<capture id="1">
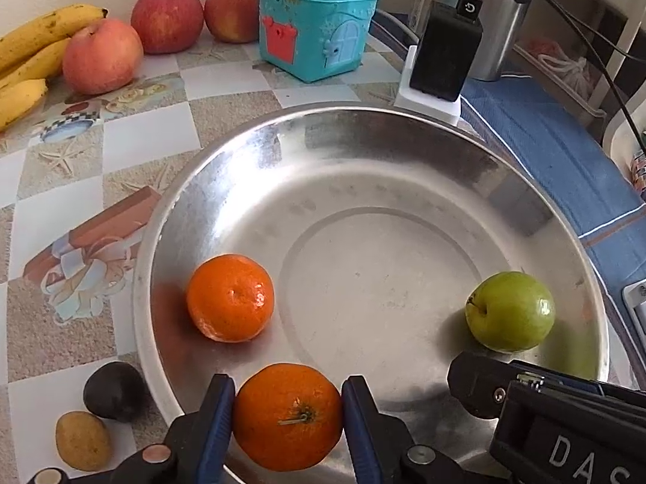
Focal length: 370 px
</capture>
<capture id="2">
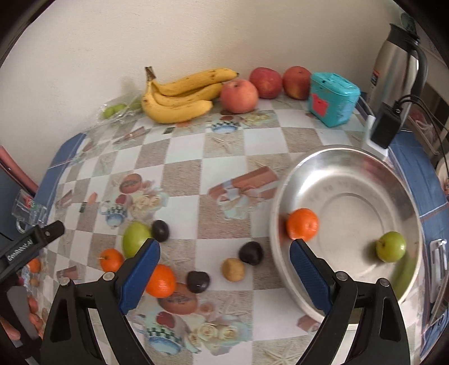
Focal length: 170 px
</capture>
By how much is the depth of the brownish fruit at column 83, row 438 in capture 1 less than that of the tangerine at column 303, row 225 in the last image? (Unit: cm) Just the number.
4.1
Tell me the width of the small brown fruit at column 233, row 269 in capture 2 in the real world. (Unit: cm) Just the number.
2.5
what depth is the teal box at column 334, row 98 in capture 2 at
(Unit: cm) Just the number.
20.7
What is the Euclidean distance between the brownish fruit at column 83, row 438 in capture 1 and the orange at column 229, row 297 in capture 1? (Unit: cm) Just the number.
8.2
